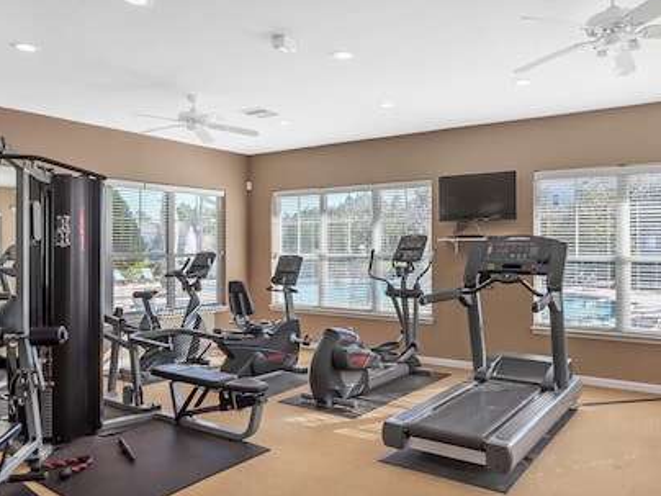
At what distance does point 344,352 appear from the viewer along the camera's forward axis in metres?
4.55

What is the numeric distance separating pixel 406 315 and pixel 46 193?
3.50m

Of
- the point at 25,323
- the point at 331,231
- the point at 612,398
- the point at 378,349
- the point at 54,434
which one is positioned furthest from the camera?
the point at 331,231

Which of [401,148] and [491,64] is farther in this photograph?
[401,148]

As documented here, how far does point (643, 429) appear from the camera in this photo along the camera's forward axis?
3979 millimetres

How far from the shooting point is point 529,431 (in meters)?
3.34

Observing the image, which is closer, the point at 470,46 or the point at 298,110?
the point at 470,46

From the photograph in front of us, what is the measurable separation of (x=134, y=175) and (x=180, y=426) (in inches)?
141

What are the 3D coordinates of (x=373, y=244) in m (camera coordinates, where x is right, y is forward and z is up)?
(0.56, 6.93, 0.04)

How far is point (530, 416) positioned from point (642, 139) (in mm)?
3097

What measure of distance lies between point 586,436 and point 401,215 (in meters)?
3.48

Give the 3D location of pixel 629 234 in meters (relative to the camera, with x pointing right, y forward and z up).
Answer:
(2.91, 5.17, 0.13)

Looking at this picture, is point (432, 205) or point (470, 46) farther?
point (432, 205)

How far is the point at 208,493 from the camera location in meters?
3.07

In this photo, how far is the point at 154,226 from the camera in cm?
699

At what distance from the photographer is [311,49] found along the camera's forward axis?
3820mm

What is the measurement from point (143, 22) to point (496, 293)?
4297 mm

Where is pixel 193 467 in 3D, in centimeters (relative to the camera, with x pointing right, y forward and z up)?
(-83, 340, -134)

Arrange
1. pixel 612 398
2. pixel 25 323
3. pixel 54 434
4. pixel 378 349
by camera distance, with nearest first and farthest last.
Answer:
pixel 25 323
pixel 54 434
pixel 612 398
pixel 378 349

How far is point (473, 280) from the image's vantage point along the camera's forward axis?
4.20m

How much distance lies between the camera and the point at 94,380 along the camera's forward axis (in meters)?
4.01

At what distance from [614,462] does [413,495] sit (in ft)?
4.59

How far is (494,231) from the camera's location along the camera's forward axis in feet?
19.5
